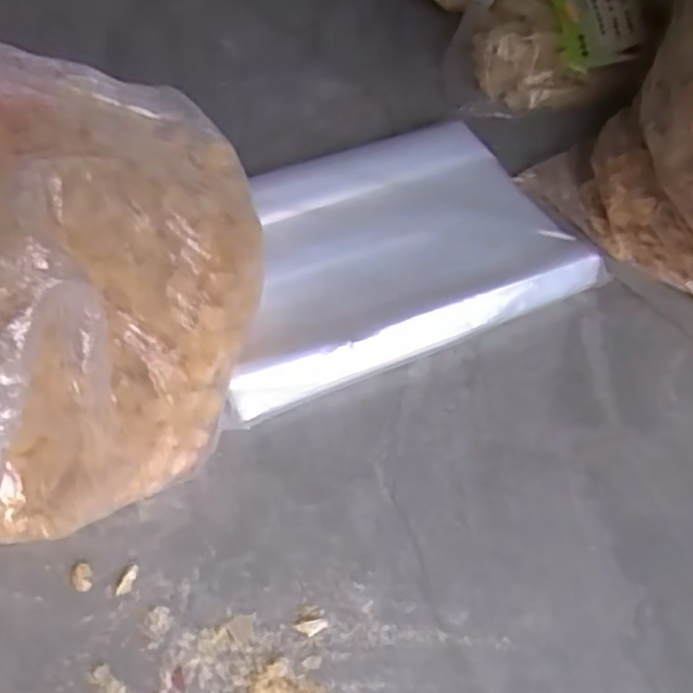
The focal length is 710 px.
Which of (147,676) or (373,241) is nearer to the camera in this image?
(147,676)

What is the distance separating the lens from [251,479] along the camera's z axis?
0.541m

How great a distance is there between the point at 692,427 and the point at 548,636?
0.216 meters

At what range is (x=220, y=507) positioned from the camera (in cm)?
52.7

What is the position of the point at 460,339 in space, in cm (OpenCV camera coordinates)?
(9.9, -0.6, 61.2)

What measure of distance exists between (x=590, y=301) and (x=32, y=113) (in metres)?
0.486

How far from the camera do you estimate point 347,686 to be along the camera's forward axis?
459mm

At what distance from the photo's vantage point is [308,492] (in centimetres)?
53.6

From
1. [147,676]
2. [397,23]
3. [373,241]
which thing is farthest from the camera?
[397,23]

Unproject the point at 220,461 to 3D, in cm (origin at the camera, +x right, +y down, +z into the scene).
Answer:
(-9.8, 8.9, 54.6)

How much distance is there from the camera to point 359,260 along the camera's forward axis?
0.654 metres

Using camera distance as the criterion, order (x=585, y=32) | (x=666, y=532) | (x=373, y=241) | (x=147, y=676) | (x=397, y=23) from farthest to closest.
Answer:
(x=397, y=23), (x=585, y=32), (x=373, y=241), (x=666, y=532), (x=147, y=676)

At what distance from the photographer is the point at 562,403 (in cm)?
58.4

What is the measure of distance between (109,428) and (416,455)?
230mm

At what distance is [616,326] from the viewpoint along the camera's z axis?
635mm

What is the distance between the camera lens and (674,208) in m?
0.626

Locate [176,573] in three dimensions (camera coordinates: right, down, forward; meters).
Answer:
(-0.119, 0.159, 0.497)

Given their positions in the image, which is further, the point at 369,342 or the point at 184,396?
the point at 369,342

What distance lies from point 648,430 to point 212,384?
13.69 inches

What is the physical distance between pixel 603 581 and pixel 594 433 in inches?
4.60

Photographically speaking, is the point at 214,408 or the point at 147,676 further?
the point at 214,408

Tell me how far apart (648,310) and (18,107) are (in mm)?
550

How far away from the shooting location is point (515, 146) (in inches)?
31.58
